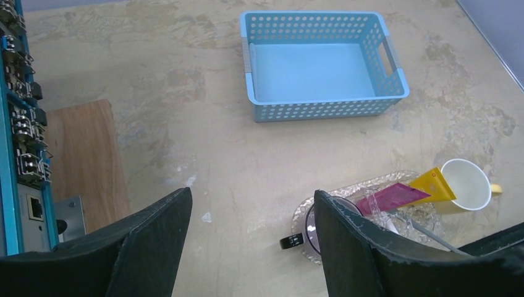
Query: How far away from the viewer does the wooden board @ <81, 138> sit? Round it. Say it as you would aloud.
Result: eighteen inches
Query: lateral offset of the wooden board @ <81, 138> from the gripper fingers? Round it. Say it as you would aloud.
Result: left twelve inches
